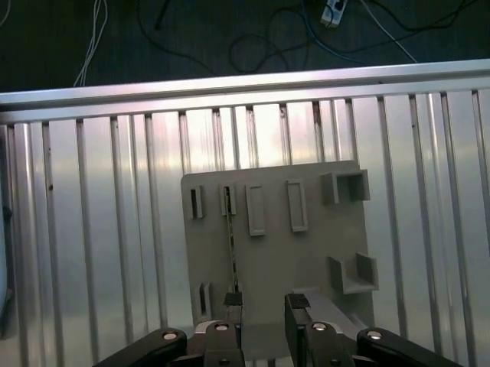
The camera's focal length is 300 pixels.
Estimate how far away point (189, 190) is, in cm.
32.4
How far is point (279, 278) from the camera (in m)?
0.343
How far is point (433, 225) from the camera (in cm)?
35.9
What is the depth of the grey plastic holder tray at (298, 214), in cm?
34.2
